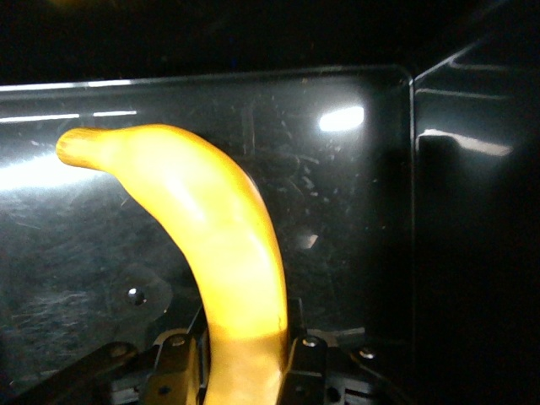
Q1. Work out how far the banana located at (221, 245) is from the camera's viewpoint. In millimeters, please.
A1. 110 millimeters

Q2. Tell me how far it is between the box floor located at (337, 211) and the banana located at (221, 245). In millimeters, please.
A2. 81 millimeters

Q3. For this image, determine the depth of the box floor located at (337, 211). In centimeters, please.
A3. 17.2 centimeters

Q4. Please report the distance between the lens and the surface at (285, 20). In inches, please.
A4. 4.8 inches

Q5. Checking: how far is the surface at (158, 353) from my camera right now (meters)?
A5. 0.119 meters

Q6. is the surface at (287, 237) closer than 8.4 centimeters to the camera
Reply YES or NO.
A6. NO

